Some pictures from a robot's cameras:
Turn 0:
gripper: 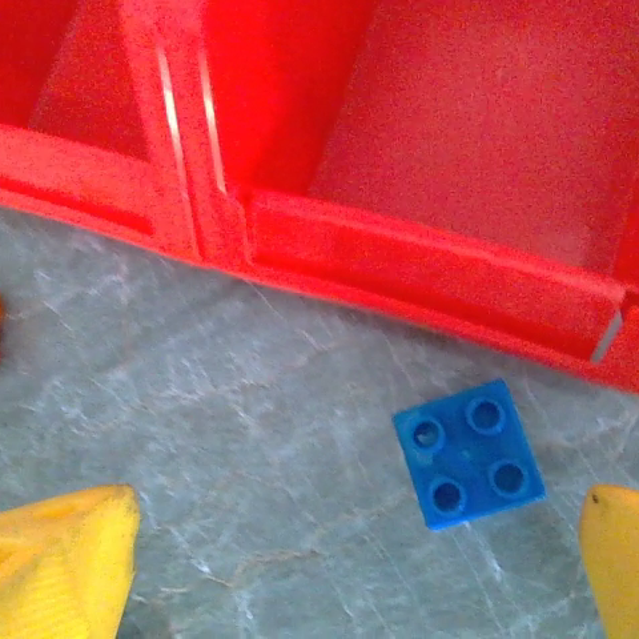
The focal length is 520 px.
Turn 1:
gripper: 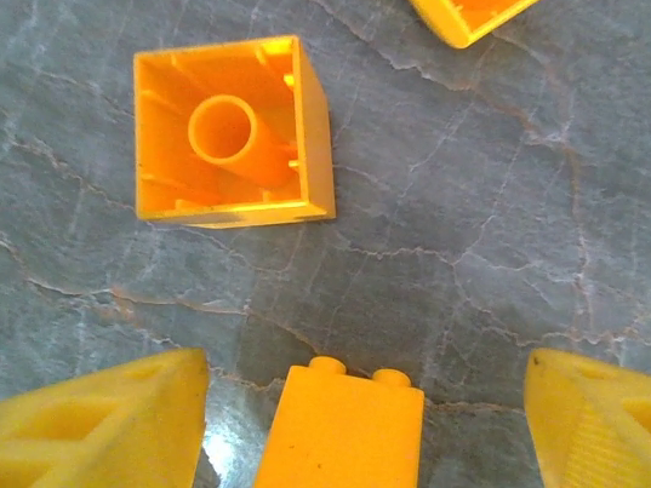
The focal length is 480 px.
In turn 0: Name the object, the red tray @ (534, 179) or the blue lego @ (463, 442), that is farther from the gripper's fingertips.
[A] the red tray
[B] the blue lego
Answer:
A
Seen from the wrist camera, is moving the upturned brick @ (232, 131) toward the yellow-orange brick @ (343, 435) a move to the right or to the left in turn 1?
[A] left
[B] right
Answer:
B
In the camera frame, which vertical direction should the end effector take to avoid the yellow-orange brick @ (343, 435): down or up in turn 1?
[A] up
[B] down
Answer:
A
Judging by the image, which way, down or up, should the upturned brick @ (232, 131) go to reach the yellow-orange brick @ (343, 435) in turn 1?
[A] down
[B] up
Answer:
A
